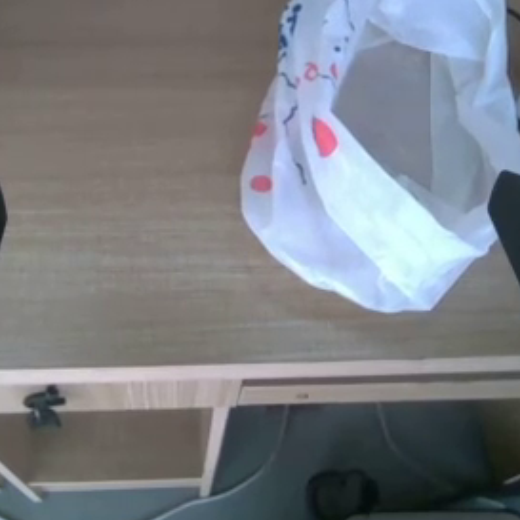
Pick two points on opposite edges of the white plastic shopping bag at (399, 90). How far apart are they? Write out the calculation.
True size ≈ 19.7 cm
Endpoints: (276, 59), (518, 121)
Size in pixels = √((518 - 276)² + (121 - 59)²) = 250 px
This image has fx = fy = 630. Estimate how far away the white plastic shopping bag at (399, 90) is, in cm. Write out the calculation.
Depth = focal length × true size / size in pixels = 630 × 19.7 / 250 = 49.6 cm
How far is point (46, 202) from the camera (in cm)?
47.5
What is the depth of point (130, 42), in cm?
57.4
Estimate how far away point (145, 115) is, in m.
0.525
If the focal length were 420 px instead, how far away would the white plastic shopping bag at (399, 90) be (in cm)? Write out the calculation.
Depth = focal length × true size / size in pixels = 420 × 19.7 / 250 = 33.1 cm
